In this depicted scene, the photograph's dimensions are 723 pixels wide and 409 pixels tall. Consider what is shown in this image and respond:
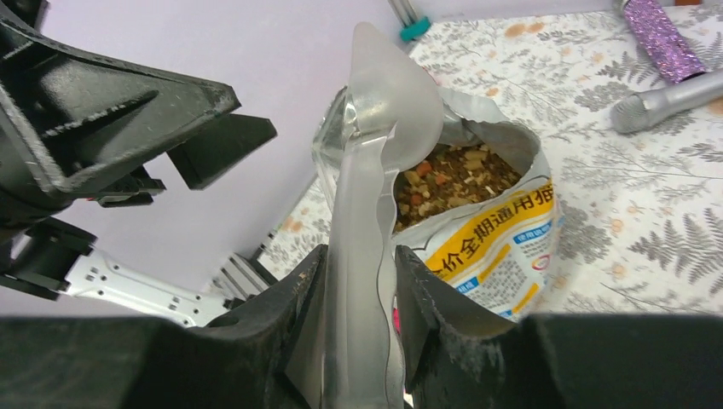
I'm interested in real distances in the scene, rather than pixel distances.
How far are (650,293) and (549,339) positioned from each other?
466 mm

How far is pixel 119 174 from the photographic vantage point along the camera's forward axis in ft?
0.55

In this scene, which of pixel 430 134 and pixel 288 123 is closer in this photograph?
pixel 430 134

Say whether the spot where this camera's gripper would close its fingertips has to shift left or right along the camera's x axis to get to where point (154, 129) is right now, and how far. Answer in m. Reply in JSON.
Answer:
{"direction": "left", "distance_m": 0.094}

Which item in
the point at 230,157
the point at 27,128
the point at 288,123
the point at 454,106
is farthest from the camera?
the point at 288,123

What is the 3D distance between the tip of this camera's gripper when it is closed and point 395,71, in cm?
8.9

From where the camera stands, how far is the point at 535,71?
640 mm

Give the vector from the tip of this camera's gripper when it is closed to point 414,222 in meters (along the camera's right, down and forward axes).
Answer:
(0.059, -0.002, 0.280)

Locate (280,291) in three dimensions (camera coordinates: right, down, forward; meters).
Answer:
(-0.022, 0.022, 0.096)

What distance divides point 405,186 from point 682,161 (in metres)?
0.33

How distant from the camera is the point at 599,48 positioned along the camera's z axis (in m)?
0.59

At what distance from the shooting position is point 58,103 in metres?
0.16

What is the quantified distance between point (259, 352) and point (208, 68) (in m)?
0.76

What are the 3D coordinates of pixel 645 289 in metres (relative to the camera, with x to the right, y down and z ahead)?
(0.304, 0.087, 0.394)

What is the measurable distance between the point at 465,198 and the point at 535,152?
0.14 metres

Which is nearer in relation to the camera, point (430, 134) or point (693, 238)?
point (430, 134)

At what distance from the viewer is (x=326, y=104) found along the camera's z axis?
0.88 m

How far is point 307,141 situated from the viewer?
87.8 cm

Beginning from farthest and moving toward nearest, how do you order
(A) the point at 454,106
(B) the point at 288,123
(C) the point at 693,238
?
(B) the point at 288,123, (C) the point at 693,238, (A) the point at 454,106

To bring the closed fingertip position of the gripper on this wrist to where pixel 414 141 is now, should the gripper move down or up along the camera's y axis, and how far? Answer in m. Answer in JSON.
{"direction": "up", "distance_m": 0.049}

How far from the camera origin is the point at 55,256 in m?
0.43

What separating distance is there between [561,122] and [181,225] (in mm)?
721

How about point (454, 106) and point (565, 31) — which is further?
point (565, 31)

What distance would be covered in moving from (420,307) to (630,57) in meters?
0.66

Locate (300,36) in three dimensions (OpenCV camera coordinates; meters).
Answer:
(-0.139, -0.371, 0.788)

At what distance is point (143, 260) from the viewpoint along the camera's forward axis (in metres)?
0.72

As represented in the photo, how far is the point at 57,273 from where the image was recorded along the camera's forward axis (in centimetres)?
42.2
